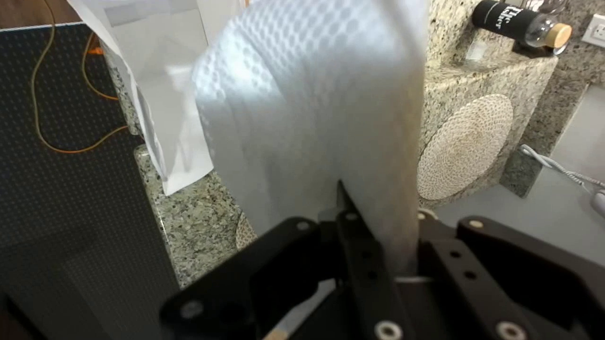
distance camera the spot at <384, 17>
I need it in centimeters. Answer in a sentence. Looking through the camera, the spot at <384, 17> is about 11.6 cm away.
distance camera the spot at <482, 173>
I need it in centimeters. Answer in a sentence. Looking through the camera, the spot at <482, 173> is about 121.4 cm away.
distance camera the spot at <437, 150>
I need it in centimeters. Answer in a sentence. Looking through the camera, the spot at <437, 150> is about 100.3 cm away.
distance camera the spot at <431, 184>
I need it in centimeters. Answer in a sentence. Looking through the camera, the spot at <431, 184> is about 109.5 cm away.
